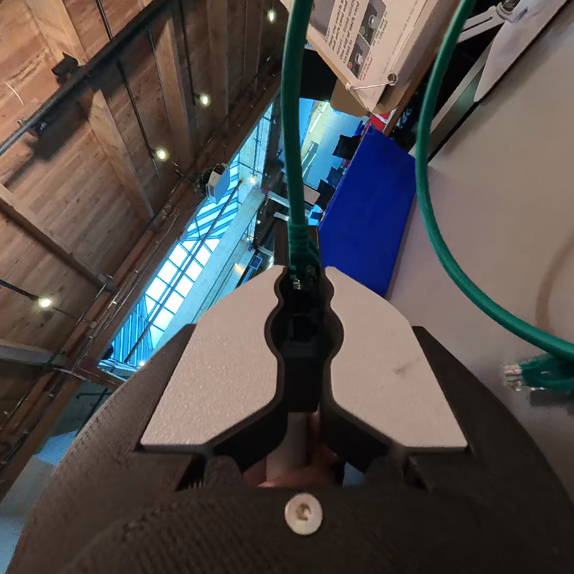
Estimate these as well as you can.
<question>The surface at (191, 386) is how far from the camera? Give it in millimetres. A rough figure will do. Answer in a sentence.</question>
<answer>I'd say 76 mm.</answer>
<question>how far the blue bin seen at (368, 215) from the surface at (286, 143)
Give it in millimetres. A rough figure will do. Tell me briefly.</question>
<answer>323 mm or so.</answer>
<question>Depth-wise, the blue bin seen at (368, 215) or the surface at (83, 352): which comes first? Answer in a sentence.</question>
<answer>The blue bin seen at (368, 215) is closest.</answer>
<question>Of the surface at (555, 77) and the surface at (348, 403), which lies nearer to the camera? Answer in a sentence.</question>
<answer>The surface at (348, 403) is nearer the lens.</answer>
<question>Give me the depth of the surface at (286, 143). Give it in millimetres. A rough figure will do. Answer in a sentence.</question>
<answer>The surface at (286, 143) sits about 103 mm away.</answer>
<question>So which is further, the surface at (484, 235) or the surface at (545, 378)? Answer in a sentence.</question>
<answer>My answer is the surface at (484, 235).</answer>
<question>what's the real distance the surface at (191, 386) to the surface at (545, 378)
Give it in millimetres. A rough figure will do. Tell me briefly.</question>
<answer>Approximately 121 mm.</answer>
